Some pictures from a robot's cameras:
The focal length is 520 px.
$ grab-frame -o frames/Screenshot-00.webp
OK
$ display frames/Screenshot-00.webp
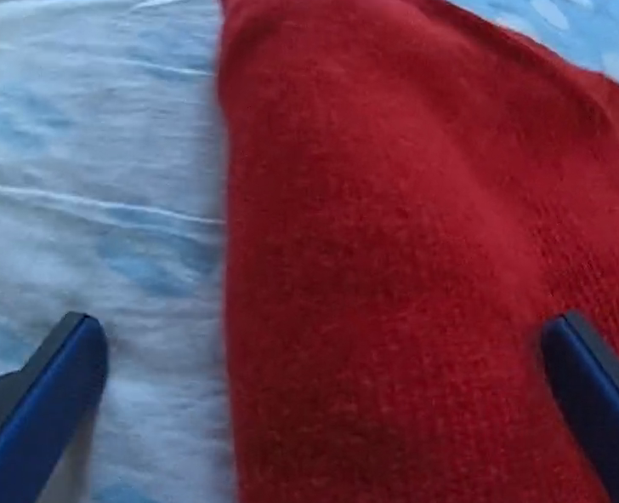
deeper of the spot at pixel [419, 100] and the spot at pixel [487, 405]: the spot at pixel [419, 100]
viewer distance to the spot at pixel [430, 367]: 87 mm
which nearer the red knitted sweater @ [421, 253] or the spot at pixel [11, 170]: the red knitted sweater @ [421, 253]
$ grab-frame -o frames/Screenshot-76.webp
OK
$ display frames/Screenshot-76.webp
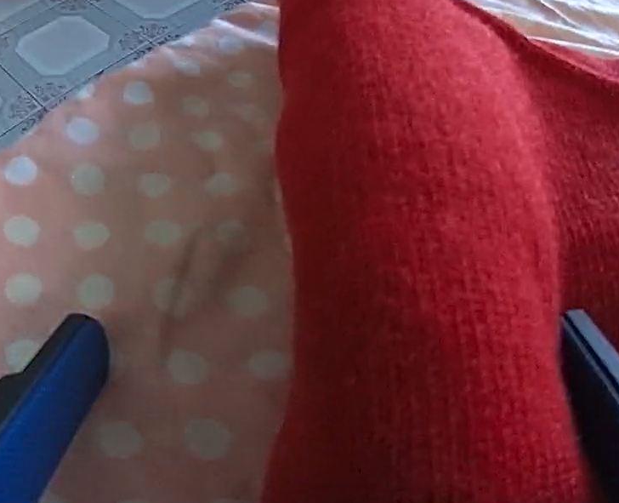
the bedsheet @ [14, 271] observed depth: 114 mm
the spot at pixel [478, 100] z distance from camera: 107 mm
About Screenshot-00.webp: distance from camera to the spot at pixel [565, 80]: 153 mm
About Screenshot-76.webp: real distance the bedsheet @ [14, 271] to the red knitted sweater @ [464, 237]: 104 mm
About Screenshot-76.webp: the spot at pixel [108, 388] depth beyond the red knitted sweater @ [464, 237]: 21 mm
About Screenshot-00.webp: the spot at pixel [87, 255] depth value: 118 mm
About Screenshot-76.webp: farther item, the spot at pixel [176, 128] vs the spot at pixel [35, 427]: the spot at pixel [176, 128]
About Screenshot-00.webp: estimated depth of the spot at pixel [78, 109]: 135 mm
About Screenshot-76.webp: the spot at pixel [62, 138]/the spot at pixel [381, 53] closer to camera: the spot at pixel [381, 53]
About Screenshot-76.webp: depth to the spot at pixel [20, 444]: 75 mm
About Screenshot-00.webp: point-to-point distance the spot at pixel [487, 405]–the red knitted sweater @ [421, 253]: 31 mm
